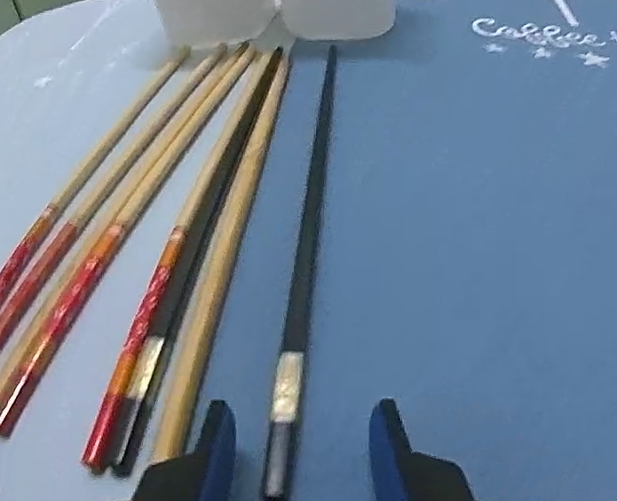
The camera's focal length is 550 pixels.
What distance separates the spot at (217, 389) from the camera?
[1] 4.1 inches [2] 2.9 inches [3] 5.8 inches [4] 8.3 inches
3
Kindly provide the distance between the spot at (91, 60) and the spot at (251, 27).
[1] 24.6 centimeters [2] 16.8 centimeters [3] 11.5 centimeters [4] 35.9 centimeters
3
